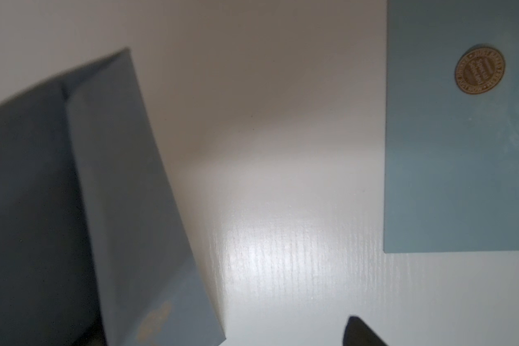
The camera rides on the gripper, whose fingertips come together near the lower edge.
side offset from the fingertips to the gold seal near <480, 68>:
Right 161 millimetres.
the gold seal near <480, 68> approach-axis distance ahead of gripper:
126 millimetres.
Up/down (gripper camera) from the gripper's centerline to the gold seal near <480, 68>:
Up.
